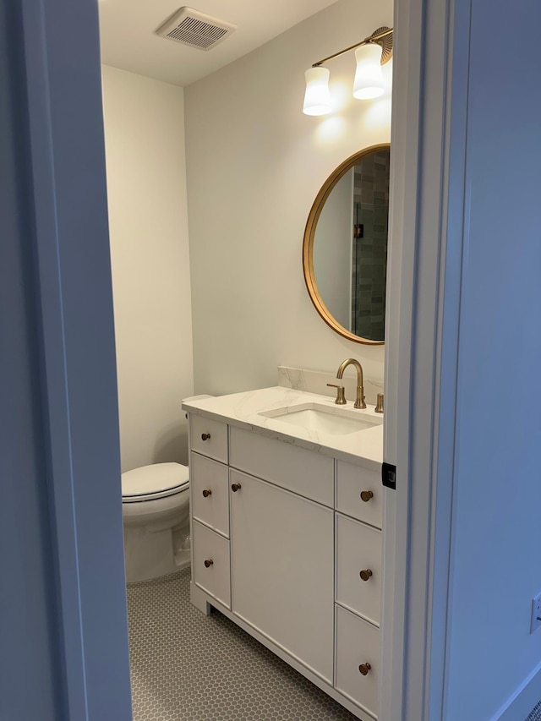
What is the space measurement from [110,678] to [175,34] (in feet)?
8.15

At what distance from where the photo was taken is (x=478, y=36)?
42.5 inches

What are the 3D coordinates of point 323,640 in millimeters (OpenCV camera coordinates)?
(169, 898, 1693)

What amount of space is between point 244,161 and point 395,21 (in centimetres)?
161

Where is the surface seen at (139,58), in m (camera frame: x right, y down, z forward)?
(-0.64, -1.47, 2.57)

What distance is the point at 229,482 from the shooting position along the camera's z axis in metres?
2.01

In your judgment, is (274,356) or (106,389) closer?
(106,389)

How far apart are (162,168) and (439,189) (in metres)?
2.19

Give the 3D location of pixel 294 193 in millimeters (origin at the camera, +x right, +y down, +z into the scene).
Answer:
(109, -752, 2385)

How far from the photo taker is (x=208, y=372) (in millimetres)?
3053

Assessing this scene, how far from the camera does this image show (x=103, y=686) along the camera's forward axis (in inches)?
24.3

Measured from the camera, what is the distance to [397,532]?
1.20 m

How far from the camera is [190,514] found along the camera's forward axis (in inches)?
88.5

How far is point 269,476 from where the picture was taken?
5.99 ft

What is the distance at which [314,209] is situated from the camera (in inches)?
89.7

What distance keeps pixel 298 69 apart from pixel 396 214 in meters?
1.52

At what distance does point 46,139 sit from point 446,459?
0.96 meters

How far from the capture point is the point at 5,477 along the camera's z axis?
53 cm

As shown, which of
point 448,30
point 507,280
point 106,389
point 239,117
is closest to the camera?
point 106,389

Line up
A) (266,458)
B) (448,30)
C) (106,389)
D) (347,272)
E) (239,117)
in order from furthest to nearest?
(239,117) → (347,272) → (266,458) → (448,30) → (106,389)

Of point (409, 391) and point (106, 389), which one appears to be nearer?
point (106, 389)

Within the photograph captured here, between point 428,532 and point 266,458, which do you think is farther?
point 266,458

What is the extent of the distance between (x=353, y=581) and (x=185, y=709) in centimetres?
73
